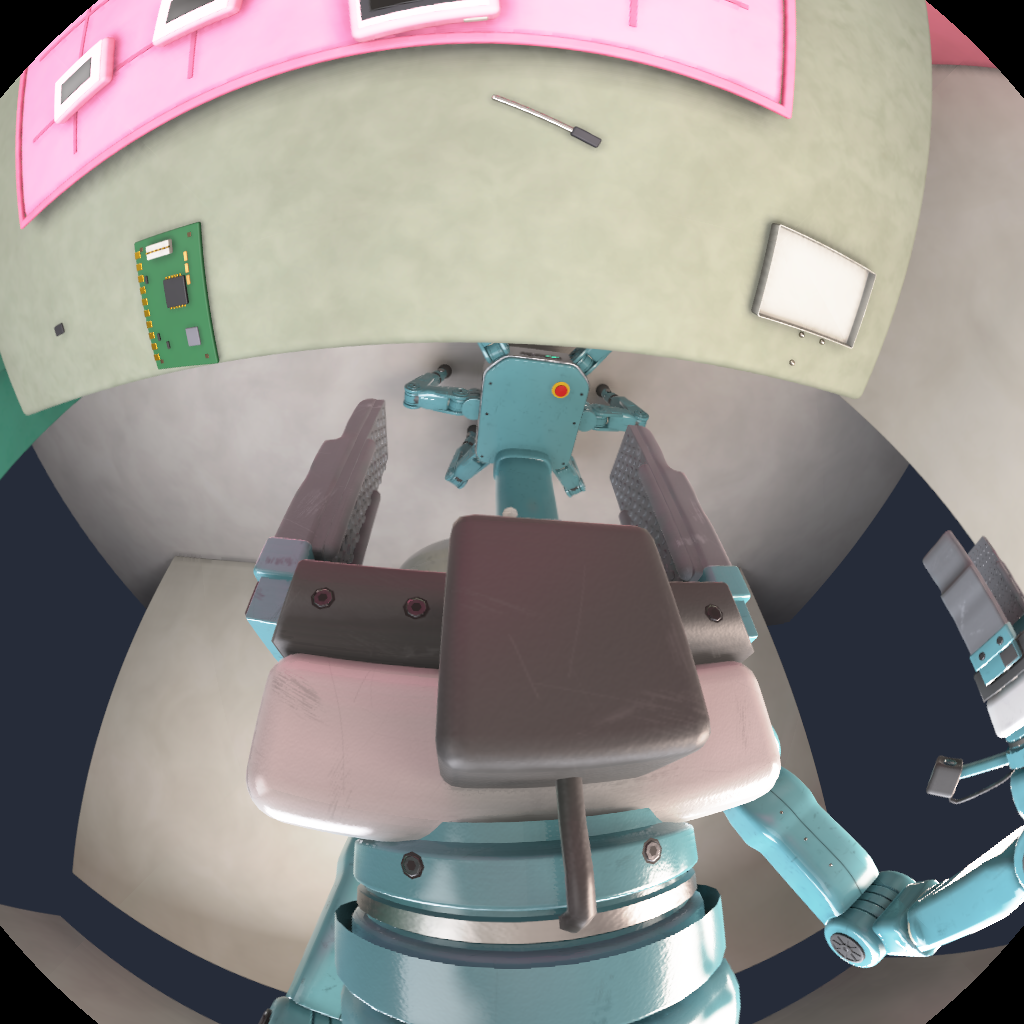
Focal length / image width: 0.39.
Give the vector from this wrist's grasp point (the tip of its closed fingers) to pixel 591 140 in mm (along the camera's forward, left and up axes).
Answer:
(141, -91, 383)

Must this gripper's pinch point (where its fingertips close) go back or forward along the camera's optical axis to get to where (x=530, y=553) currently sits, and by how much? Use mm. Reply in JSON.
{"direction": "back", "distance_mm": 103}

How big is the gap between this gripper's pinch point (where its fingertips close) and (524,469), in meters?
0.912

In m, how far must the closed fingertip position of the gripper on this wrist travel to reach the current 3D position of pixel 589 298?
0.388

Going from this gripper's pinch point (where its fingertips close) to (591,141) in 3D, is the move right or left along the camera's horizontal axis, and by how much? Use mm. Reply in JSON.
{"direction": "right", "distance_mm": 91}

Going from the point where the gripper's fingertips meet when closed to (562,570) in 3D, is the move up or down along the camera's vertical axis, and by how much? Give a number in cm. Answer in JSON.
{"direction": "down", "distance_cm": 3.7}

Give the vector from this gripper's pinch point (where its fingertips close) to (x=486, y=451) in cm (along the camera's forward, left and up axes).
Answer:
(96.8, 7.0, 14.4)

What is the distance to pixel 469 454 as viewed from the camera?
1184 mm

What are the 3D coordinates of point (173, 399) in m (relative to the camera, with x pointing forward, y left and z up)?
(1.156, 1.380, 0.458)

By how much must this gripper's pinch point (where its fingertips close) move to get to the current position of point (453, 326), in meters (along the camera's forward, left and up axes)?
(0.310, 0.072, 0.208)

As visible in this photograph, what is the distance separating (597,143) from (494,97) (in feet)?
0.414

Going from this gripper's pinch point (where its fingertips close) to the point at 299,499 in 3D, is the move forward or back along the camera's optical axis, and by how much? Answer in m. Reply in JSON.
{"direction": "back", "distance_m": 0.060}

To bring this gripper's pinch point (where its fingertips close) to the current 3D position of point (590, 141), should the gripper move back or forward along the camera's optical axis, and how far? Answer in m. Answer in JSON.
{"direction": "forward", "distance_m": 0.142}

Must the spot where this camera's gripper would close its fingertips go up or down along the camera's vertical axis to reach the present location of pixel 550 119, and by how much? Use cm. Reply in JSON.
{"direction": "up", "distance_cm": 40.0}

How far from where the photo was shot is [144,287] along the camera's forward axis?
0.337m

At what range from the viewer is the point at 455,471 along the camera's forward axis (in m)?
1.212

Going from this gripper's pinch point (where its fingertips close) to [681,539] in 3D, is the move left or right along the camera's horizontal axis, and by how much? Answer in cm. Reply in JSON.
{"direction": "right", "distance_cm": 5.1}

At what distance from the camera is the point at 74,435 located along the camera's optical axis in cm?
115.4
